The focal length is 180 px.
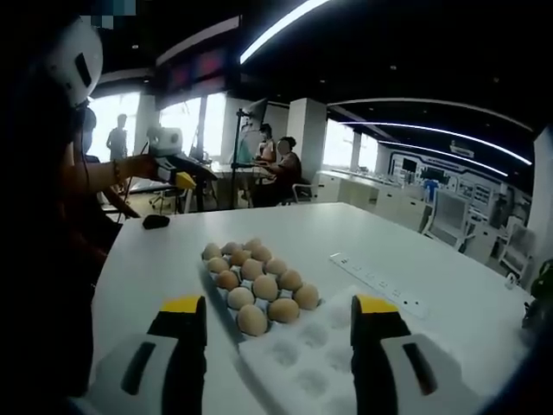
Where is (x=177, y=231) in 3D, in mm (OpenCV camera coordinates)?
(-315, 57, 500)

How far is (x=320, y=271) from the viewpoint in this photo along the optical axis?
396mm

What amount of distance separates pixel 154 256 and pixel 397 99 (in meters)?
4.376

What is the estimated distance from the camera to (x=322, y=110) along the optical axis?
4.055 metres

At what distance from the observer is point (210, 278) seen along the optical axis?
32.8 cm

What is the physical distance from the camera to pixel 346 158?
5.672 metres

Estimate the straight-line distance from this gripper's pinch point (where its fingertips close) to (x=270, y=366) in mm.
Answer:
123

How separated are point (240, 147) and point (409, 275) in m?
1.832

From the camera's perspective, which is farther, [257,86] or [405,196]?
[257,86]

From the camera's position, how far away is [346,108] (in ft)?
14.013

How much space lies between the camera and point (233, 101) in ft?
12.838

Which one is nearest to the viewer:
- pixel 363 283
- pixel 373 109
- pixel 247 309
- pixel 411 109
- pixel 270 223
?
pixel 247 309

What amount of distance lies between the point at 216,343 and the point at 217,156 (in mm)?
4494

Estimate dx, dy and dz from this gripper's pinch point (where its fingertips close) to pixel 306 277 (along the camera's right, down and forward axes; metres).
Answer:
(0.047, 0.085, 0.243)

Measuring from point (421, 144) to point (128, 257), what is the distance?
295.48 inches

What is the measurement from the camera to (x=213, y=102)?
11.908 ft

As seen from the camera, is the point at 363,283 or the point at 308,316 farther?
the point at 363,283

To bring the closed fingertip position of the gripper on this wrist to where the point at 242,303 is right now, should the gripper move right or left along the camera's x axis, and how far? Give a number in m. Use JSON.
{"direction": "left", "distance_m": 0.063}

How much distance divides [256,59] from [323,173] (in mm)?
2575

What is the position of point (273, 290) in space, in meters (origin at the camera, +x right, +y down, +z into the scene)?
(-0.009, 0.120, 0.264)

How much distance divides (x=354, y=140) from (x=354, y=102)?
2238mm

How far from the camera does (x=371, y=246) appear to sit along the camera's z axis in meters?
0.542

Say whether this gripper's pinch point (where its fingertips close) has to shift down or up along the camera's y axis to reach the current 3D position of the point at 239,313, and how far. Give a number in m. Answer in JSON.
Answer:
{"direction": "down", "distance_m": 0.079}

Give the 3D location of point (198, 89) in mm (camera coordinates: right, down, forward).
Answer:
(-341, -522, 581)

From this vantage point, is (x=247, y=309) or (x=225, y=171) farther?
(x=225, y=171)

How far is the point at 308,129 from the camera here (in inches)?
157.71

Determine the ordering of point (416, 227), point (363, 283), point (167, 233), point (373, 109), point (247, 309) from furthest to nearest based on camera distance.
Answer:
point (373, 109)
point (416, 227)
point (167, 233)
point (363, 283)
point (247, 309)
